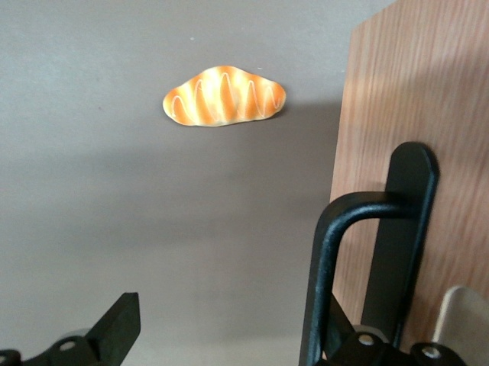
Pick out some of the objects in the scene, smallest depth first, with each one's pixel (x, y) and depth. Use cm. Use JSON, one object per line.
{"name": "wooden door", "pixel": [417, 70], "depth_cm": 12.5}
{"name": "orange toy bread", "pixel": [221, 95], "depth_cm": 31.2}

